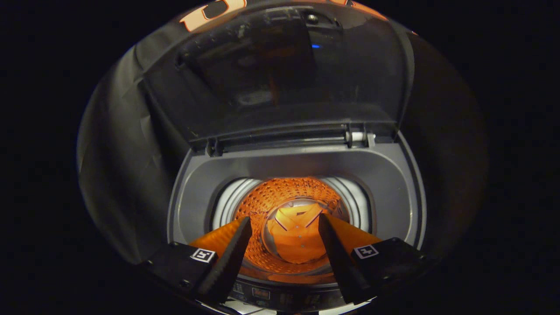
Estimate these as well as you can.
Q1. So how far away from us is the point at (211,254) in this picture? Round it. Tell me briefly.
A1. The depth of the point at (211,254) is 6 centimeters.

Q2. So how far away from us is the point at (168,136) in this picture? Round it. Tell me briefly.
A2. The depth of the point at (168,136) is 48 centimeters.

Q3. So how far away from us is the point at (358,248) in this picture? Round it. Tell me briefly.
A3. The depth of the point at (358,248) is 7 centimeters.

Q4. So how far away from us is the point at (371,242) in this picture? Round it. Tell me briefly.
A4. The depth of the point at (371,242) is 7 centimeters.

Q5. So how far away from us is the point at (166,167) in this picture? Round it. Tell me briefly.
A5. The depth of the point at (166,167) is 45 centimeters.

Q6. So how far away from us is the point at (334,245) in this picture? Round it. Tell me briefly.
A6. The depth of the point at (334,245) is 9 centimeters.

